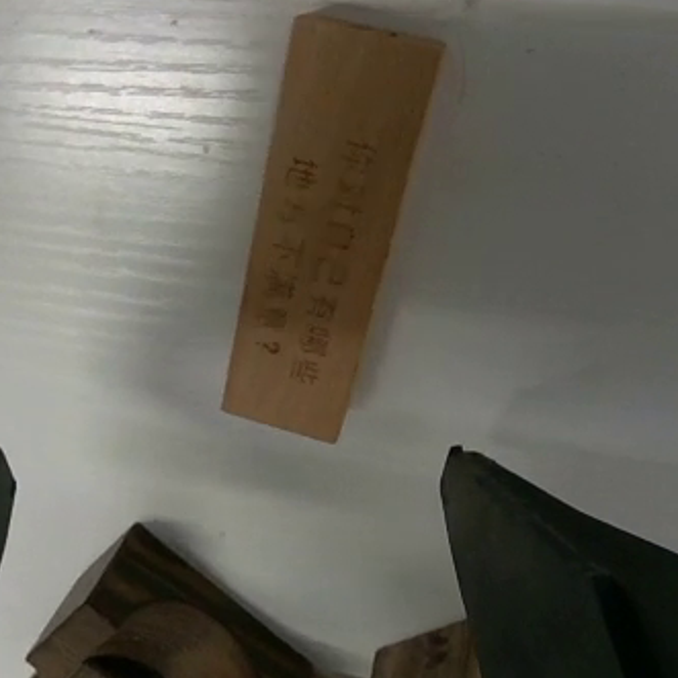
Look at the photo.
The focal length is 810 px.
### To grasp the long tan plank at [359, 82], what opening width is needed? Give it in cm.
Approximately 2.3 centimetres.

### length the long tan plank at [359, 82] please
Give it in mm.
Approximately 73 millimetres.

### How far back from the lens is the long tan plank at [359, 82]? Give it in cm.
Approximately 12.7 centimetres.

